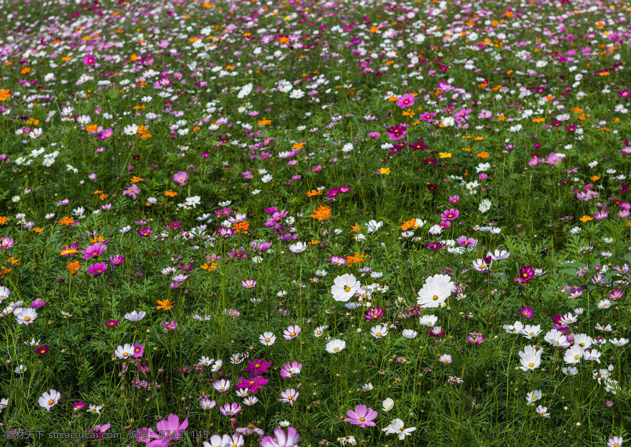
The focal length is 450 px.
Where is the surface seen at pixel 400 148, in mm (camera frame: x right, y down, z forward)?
(574, -504, 3064)

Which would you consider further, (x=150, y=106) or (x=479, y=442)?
(x=150, y=106)

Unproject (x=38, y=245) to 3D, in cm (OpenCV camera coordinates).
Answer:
(-138, 11, 226)

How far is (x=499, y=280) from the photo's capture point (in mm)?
1995

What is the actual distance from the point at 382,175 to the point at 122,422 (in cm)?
220

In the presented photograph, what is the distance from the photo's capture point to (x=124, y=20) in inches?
312

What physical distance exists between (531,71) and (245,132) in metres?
3.31

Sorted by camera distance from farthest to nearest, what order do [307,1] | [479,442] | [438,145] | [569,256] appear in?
[307,1]
[438,145]
[569,256]
[479,442]

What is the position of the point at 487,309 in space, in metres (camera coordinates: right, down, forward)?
(0.65, 0.32, 1.70)

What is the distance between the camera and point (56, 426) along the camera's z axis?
4.56ft

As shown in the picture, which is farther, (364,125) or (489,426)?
(364,125)

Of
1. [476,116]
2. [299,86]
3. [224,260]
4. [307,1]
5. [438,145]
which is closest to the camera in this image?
[224,260]

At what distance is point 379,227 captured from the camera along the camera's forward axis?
2.46 metres

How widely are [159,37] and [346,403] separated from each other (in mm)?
6705

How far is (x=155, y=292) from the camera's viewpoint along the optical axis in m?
1.99

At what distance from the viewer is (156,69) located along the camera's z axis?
17.4ft

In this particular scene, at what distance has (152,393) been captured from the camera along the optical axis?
1552 millimetres

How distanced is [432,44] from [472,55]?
0.66 metres

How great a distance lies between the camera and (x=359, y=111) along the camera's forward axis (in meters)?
3.93

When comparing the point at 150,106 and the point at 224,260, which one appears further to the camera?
the point at 150,106

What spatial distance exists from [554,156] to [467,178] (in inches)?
23.6

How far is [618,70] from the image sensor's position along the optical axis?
16.4 feet

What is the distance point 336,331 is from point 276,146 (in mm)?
1957
